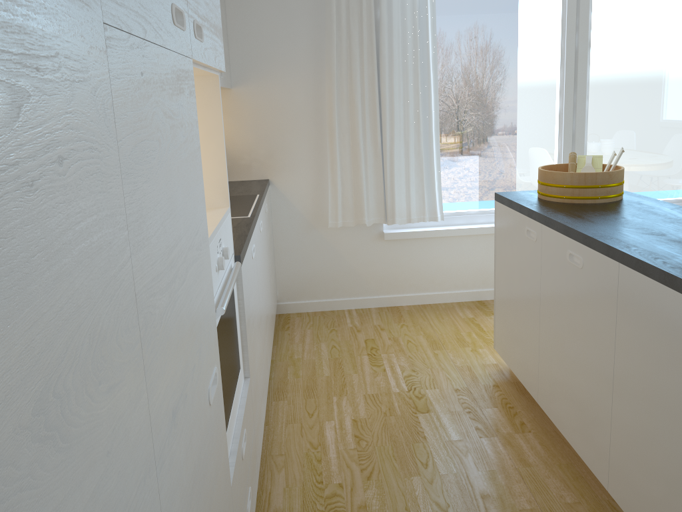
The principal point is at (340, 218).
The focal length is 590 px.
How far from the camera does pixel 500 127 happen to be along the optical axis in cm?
409

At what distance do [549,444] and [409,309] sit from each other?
5.65 feet

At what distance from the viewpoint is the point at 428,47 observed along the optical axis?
3.78 metres

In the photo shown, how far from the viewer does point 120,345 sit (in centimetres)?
69

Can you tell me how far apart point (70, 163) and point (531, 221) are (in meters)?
2.25

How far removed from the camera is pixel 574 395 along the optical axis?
222 cm

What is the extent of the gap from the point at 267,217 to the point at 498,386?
1604 mm

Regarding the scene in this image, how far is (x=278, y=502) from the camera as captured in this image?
218 cm

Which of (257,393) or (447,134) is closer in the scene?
(257,393)

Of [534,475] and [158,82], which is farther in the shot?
[534,475]

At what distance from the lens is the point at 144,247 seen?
82 cm

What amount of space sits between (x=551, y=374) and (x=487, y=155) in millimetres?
2014

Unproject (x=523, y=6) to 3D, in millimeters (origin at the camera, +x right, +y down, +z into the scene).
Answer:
(1221, -1418, 3937)

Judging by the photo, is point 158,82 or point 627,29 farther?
point 627,29

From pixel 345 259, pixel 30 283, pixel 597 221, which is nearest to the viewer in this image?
pixel 30 283

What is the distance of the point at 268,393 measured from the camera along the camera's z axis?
3003 mm

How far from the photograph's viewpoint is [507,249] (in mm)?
2878

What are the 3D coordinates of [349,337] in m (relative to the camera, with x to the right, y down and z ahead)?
(0.06, 0.74, 3.66)

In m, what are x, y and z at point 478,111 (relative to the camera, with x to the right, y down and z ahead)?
(0.95, -0.74, 4.05)

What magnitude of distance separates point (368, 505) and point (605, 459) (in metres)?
0.84

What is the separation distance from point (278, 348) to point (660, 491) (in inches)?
89.0

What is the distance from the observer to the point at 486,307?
4.07 metres

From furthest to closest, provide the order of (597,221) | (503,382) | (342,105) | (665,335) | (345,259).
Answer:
(345,259) > (342,105) > (503,382) > (597,221) > (665,335)
